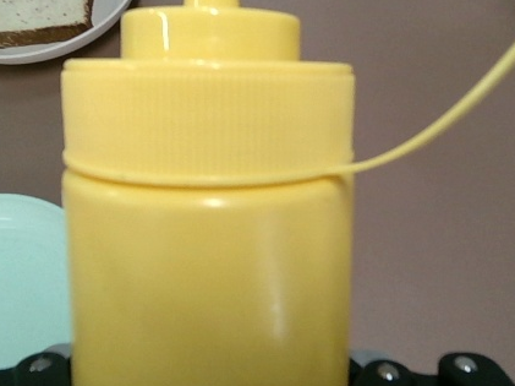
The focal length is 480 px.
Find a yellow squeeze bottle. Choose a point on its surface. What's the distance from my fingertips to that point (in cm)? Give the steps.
Where the fingertips would meet: at (222, 319), depth ≈ 16.4 cm
Yellow squeeze bottle: at (208, 212), depth ≈ 7.8 cm
Ahead = object depth - fingertip depth = 7.8 - 16.4 = -8.6 cm
Right of the fingertips ≈ 0.3 cm
Down from the fingertips ≈ -4.9 cm
Total distance = √(ahead² + right² + down²) = √((-8.6)² + 0.3² + (-4.9)²) = 9.9 cm
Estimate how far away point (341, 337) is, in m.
0.106
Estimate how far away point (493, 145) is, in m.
0.355
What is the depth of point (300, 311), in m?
0.089
